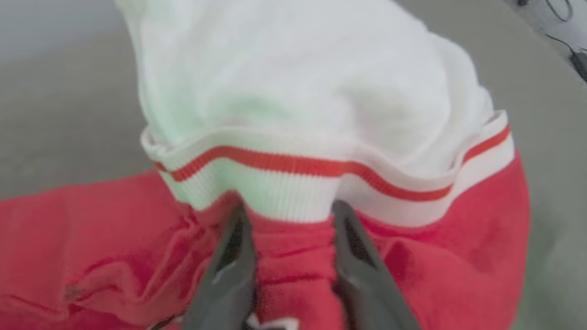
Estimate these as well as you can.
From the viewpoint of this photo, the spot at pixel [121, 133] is twenty-nine centimetres away.
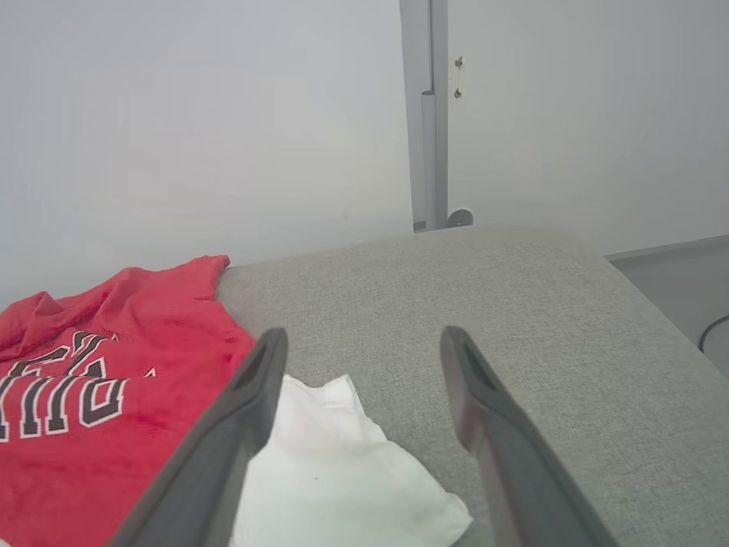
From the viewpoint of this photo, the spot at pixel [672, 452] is twenty-one centimetres away.
